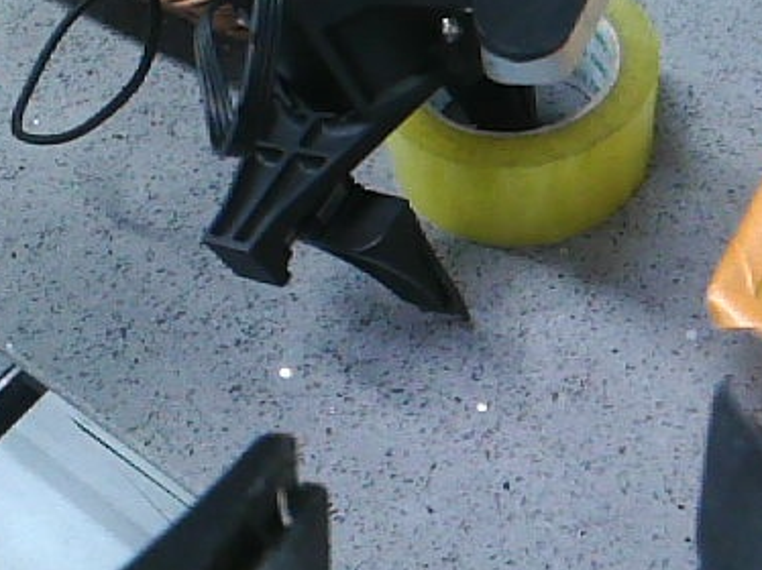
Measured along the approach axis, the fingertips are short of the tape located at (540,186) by 25 cm.
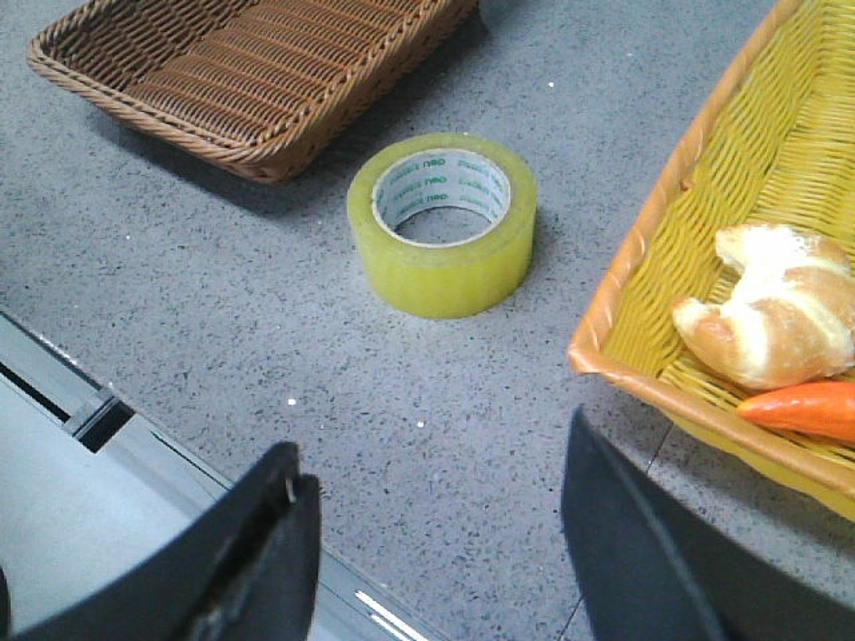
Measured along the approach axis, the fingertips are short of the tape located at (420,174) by 32 cm.
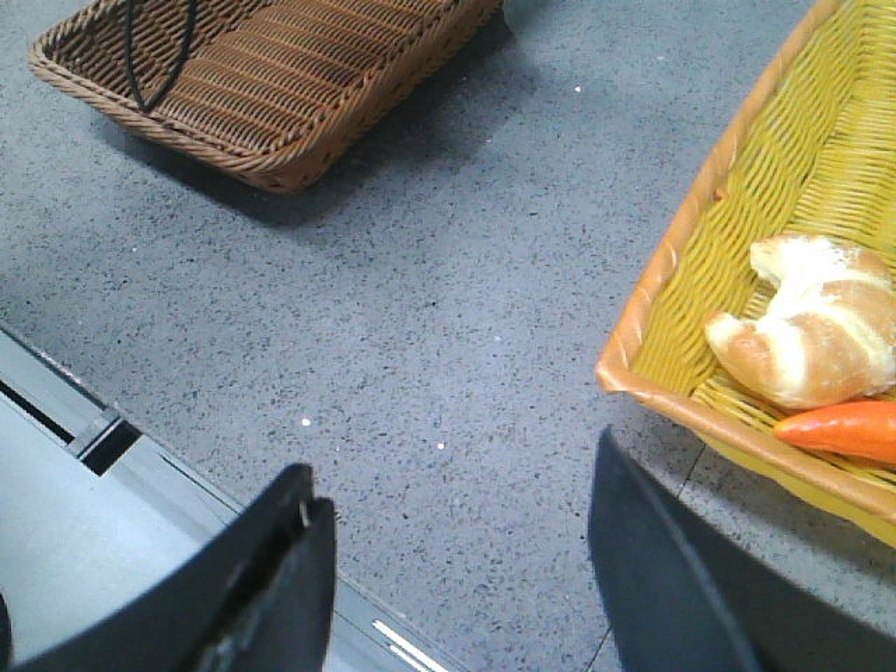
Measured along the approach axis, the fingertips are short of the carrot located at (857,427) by 17 cm.
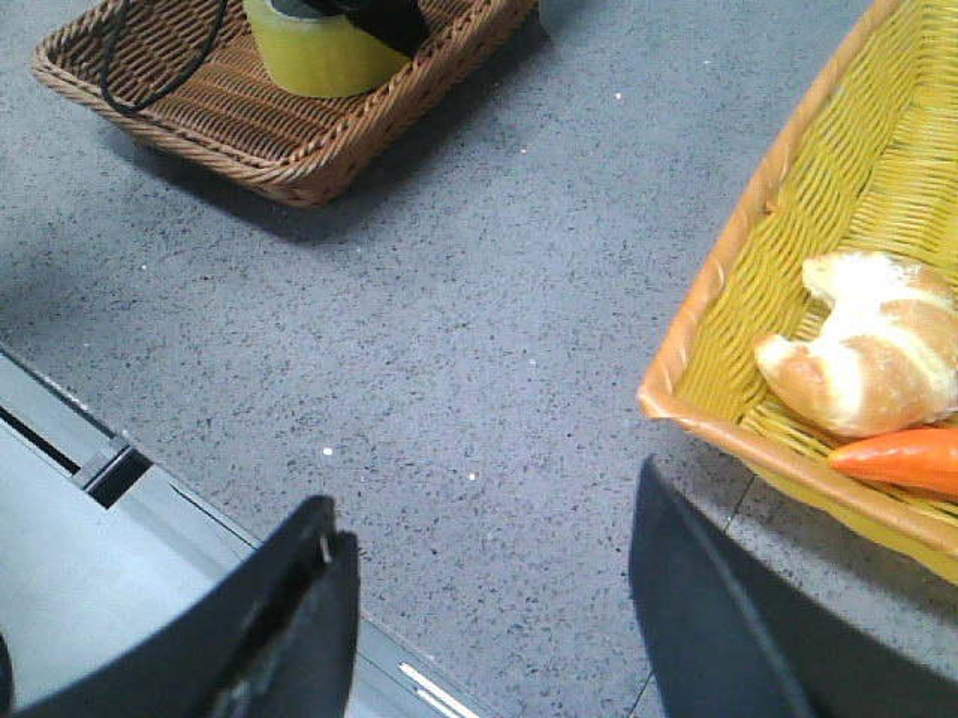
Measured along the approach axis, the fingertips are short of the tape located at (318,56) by 42 cm.
